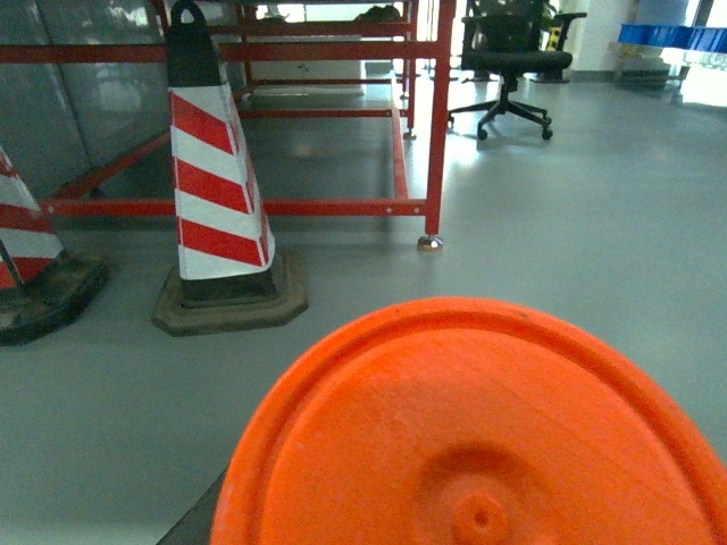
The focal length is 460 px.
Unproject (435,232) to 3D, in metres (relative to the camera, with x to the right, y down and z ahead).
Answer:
(0.191, -0.157, 1.416)

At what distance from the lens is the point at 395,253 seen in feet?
4.609

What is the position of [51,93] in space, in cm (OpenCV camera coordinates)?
(-115.5, -68.3, 163.9)

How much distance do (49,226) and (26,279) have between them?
16.6 centimetres

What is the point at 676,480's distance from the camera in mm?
74

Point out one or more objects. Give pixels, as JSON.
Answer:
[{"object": "orange round-ended capacitor", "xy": [477, 432]}]

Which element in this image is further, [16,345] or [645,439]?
[16,345]

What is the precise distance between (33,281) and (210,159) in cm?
53.7

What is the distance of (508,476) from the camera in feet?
0.260

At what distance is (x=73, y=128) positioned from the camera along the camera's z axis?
1.749 m

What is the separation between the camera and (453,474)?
8.1 cm

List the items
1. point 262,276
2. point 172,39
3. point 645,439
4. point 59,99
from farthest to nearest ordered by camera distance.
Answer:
point 59,99 → point 262,276 → point 172,39 → point 645,439

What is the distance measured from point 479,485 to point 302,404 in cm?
3.5

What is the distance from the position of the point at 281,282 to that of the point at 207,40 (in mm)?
566

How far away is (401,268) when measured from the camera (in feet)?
4.348

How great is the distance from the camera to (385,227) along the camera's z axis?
1576 millimetres

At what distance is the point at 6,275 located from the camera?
3.395 ft

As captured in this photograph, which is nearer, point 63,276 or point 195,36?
point 195,36
